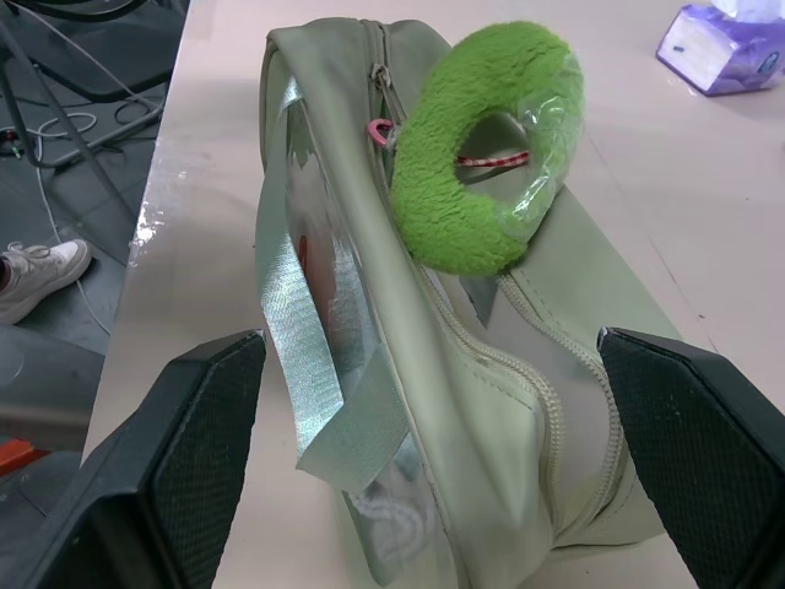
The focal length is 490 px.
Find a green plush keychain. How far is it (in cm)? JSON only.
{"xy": [513, 68], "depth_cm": 14.5}
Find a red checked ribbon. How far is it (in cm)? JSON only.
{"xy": [377, 125], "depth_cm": 17.5}
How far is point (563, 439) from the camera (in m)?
0.12
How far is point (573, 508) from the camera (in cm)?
12.5
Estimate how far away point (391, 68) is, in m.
0.20
